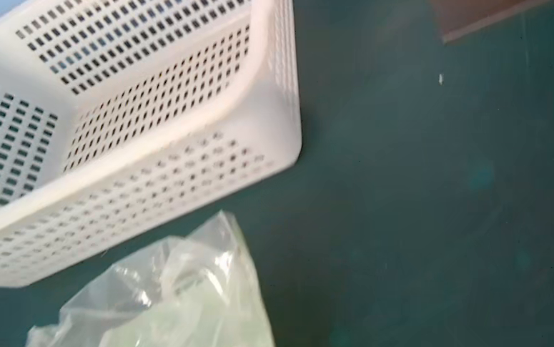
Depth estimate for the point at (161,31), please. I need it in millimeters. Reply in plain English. The estimated depth of the point at (161,31) from the camera is 512 millimeters.
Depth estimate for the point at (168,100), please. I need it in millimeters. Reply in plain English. The estimated depth of the point at (168,100) from the camera is 507 millimeters.
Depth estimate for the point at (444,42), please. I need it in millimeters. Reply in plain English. The estimated depth of the point at (444,42) from the camera is 341 millimeters.
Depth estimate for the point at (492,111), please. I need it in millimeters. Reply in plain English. The estimated depth of the point at (492,111) from the camera is 292 millimeters.
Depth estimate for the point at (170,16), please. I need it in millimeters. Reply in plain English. The estimated depth of the point at (170,16) from the camera is 498 millimeters.
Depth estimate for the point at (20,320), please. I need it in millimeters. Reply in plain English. The estimated depth of the point at (20,320) from the camera is 460 millimeters.
